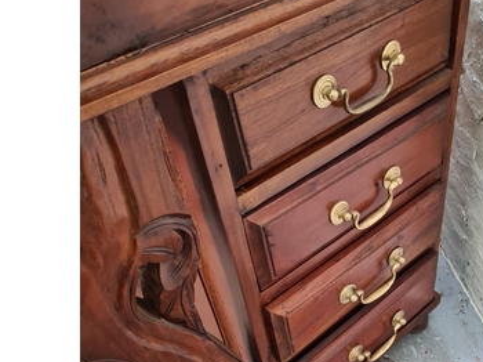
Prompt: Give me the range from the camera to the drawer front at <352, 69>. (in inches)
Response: 40.8

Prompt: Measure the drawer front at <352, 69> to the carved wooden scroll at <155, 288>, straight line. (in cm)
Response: 33.7

